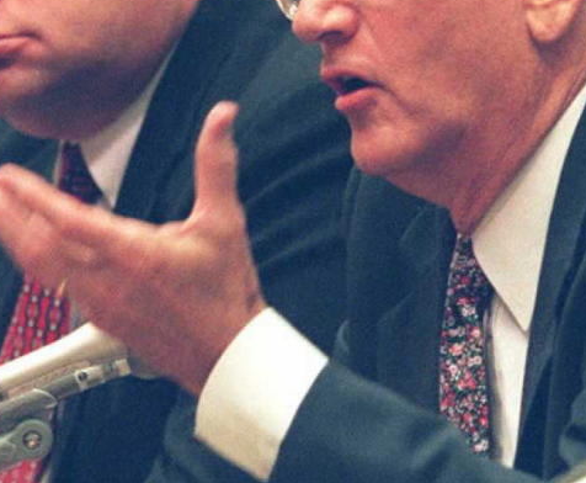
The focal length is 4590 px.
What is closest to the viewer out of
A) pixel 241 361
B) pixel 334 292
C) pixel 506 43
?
pixel 241 361

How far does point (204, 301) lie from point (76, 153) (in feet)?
7.83

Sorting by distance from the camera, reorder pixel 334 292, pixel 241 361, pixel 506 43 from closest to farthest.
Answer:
pixel 241 361 → pixel 506 43 → pixel 334 292

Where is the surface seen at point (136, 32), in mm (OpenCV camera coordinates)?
(-198, -263, 5775)

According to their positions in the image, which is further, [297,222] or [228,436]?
[297,222]

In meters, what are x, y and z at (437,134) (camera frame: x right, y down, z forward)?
(0.14, -0.11, 4.56)

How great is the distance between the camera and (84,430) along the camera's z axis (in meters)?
5.49

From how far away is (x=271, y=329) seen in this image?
375cm

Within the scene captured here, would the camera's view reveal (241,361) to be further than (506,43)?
No

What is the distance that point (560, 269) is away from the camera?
435cm

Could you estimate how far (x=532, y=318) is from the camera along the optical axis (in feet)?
14.5

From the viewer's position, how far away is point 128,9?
577 centimetres

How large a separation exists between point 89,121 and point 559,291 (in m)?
1.66

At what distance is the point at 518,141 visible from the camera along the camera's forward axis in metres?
4.61

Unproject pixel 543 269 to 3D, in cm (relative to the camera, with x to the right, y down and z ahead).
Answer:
(24, 3, 441)

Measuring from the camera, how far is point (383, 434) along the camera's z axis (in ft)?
12.5

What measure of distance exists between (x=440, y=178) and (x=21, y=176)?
1.06m

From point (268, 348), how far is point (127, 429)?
172 centimetres

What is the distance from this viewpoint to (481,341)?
4675 mm

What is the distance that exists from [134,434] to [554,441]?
1.28 m

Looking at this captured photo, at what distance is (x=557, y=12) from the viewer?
455 centimetres

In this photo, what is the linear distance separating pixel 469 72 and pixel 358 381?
77cm

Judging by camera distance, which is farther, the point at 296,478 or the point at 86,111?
the point at 86,111
